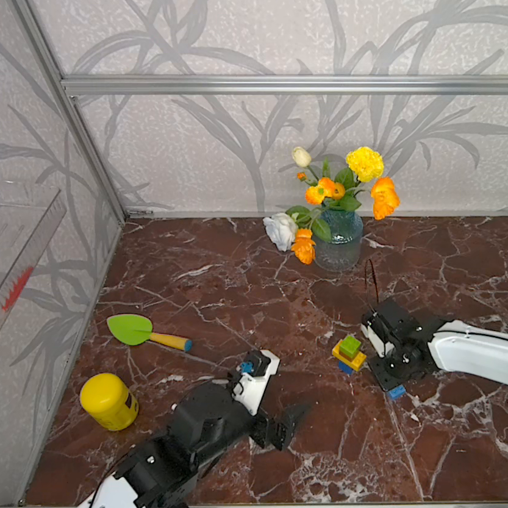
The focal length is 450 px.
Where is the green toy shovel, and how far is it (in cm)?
(130, 329), 100.4 cm
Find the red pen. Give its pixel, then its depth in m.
(15, 291), 0.683 m
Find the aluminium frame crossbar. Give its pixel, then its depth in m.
(67, 87), 0.950 m
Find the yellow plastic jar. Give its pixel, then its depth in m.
(105, 397), 0.799 m
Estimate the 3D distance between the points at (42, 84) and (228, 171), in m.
0.435
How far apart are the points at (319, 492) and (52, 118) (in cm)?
93.3
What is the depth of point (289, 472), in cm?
82.2
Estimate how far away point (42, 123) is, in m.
0.937
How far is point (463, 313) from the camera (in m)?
1.044
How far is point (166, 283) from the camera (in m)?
1.096
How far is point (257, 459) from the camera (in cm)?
83.4
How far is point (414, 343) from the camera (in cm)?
68.1
